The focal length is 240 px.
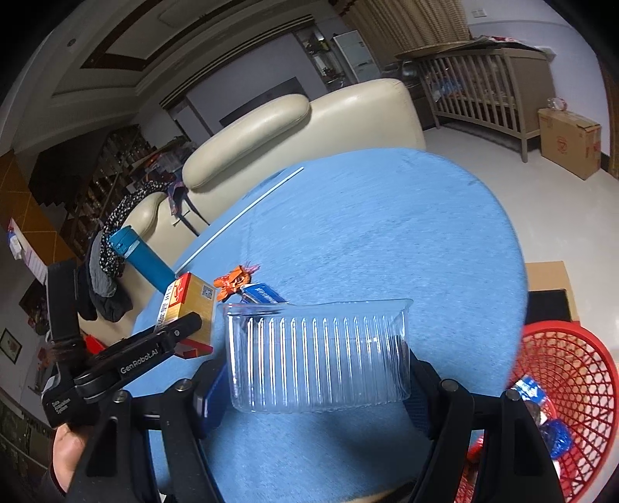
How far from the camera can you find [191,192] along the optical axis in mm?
768

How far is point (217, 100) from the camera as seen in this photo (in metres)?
3.268

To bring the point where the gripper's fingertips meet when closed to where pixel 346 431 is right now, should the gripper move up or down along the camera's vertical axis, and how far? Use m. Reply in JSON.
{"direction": "down", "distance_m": 0.101}

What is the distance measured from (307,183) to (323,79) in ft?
14.195

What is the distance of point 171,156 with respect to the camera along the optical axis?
2.708m

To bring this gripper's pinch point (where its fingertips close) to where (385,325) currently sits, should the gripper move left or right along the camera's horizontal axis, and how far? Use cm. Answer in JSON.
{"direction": "right", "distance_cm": 2.9}

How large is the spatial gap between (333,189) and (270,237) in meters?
0.171

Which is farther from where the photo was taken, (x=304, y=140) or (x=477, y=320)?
(x=304, y=140)

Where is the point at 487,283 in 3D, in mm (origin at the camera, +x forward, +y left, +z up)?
(194, -177, -11)

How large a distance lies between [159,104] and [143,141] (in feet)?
2.591

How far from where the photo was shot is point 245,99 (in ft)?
11.061

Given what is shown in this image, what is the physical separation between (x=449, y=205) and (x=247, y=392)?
0.337m

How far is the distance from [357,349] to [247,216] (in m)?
0.606

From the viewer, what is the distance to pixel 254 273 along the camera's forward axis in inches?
16.10

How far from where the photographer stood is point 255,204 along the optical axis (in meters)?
0.678

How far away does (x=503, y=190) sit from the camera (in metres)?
1.027

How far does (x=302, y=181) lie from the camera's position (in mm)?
617

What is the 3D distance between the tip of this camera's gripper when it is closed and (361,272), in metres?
0.177

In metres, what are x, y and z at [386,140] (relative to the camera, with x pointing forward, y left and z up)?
(0.718, -0.259, 0.467)

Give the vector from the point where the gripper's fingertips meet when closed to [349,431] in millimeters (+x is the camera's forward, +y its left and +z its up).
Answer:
(41, -30, -100)

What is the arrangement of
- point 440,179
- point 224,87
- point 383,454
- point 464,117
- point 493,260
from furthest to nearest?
point 224,87, point 464,117, point 440,179, point 493,260, point 383,454

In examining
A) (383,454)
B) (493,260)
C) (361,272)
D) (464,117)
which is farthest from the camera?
(464,117)

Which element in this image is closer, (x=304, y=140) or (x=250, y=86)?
(x=304, y=140)

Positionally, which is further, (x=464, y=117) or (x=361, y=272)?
(x=464, y=117)

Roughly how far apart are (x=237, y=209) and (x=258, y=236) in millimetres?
282

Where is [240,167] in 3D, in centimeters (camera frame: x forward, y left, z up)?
(74.0, 25.4, 36.6)

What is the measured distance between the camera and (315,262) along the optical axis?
1.135 feet
